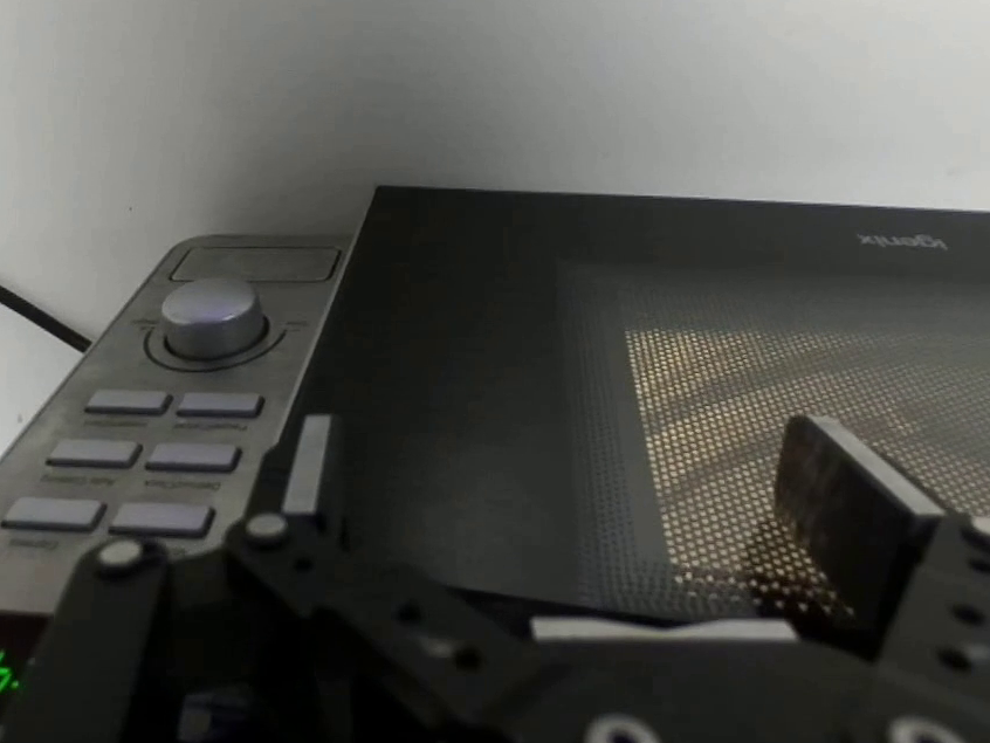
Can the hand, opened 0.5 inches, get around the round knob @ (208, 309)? no
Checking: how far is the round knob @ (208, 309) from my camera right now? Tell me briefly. The round knob @ (208, 309) sits about 9.7 inches away.
